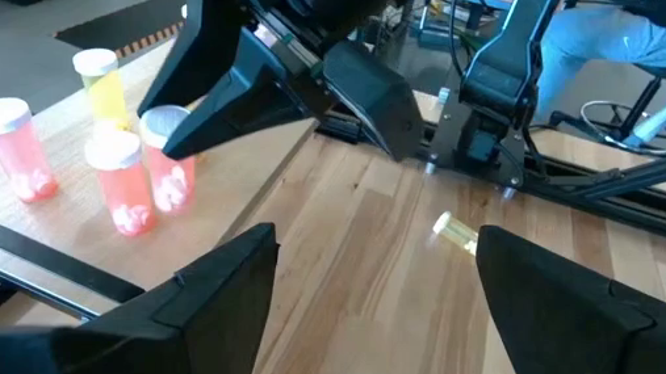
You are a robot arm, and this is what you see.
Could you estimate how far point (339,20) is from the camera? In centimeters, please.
19.4
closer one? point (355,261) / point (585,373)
point (585,373)
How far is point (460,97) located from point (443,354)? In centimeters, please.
30.6
